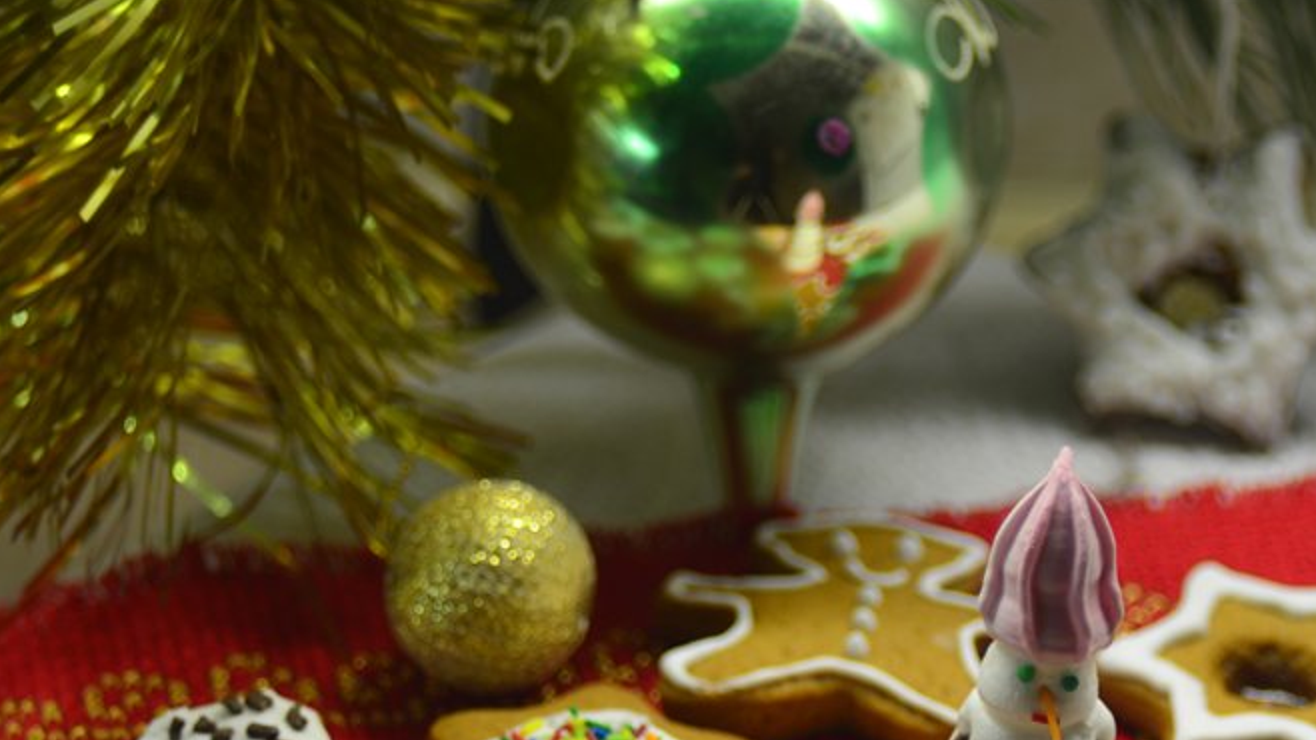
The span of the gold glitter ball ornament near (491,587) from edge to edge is 3.6 centimeters.
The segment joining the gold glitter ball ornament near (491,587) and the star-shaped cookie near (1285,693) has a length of 14.0 centimeters.
